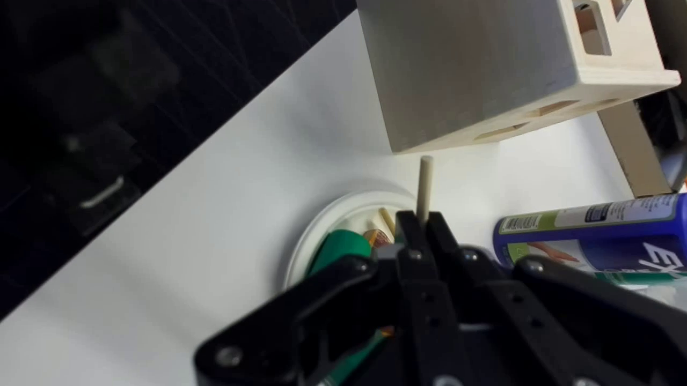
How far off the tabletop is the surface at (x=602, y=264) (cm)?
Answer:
8.9 centimeters.
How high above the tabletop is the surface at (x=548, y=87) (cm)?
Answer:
13.0 centimeters.
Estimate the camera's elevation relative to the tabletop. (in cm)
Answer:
23.2 centimeters.
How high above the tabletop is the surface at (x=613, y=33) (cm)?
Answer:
13.2 centimeters.
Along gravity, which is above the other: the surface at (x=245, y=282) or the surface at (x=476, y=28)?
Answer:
The surface at (x=476, y=28).
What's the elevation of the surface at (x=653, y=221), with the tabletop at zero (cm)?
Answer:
12.7 centimeters.
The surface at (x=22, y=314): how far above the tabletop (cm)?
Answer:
0.0 centimeters.
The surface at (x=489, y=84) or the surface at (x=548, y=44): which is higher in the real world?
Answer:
The surface at (x=548, y=44).
